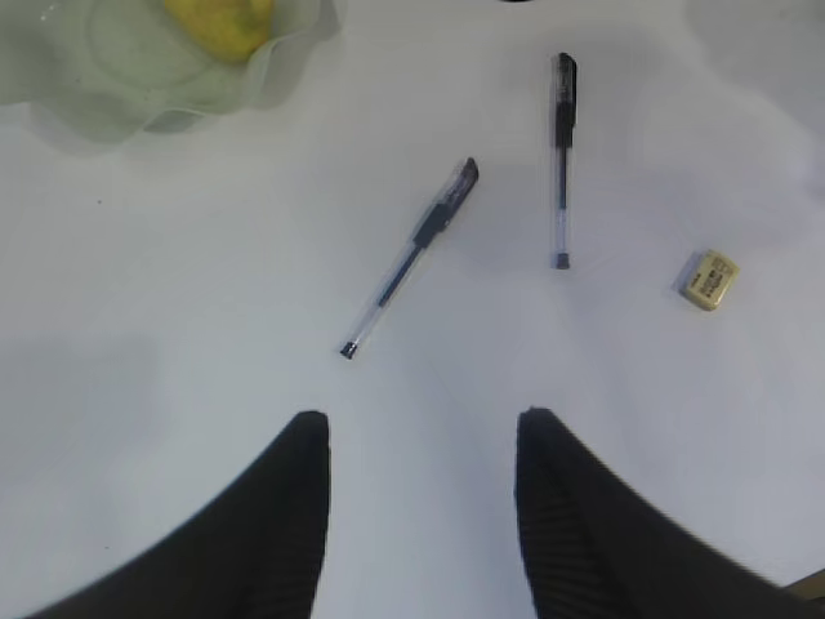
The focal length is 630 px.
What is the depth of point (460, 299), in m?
0.39
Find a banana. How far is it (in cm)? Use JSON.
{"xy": [222, 23], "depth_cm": 37.6}
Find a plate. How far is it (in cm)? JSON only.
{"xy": [77, 90], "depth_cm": 40.6}
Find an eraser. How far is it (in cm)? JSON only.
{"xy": [708, 279], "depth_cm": 39.6}
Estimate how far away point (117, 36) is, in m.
0.42
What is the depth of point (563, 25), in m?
0.45
